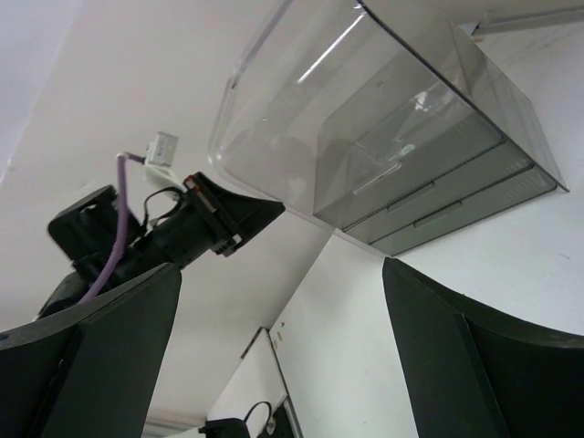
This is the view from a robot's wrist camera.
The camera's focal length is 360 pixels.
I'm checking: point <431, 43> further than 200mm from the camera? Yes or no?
yes
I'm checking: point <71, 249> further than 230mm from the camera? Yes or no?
yes
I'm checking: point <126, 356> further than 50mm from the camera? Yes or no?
yes
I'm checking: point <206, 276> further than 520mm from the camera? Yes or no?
yes
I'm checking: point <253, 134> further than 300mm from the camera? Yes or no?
yes
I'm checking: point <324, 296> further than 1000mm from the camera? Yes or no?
no
